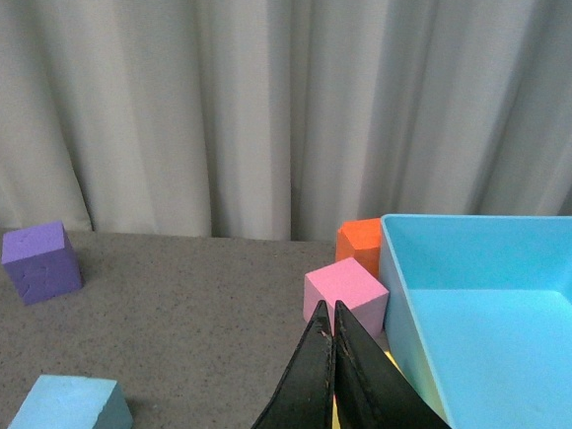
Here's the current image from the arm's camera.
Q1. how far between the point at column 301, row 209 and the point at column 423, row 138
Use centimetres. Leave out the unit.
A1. 19.2

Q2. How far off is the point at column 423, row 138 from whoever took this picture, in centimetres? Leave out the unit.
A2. 51.8

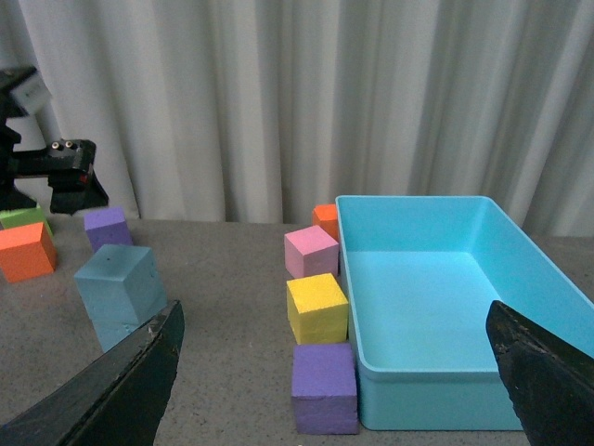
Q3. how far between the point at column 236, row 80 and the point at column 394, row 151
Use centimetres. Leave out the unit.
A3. 29.5

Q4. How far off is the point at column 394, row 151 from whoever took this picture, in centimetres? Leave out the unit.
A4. 64.9

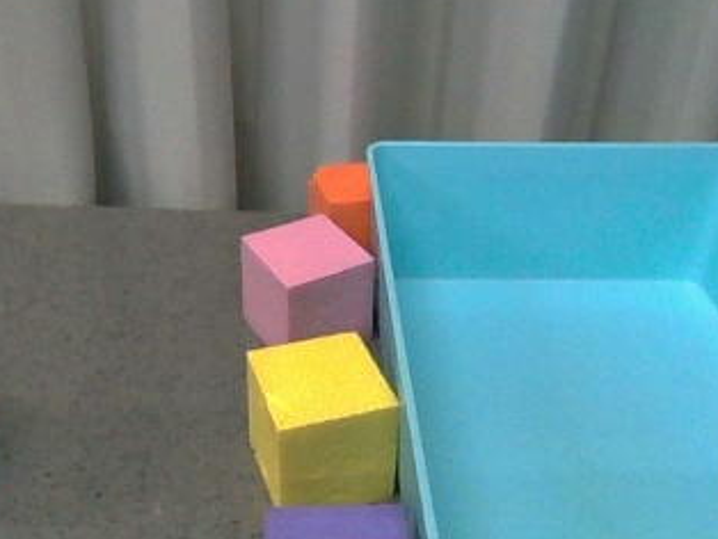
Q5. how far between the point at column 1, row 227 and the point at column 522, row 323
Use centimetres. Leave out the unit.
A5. 37.9

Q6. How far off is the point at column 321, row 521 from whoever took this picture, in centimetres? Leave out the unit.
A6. 36.8

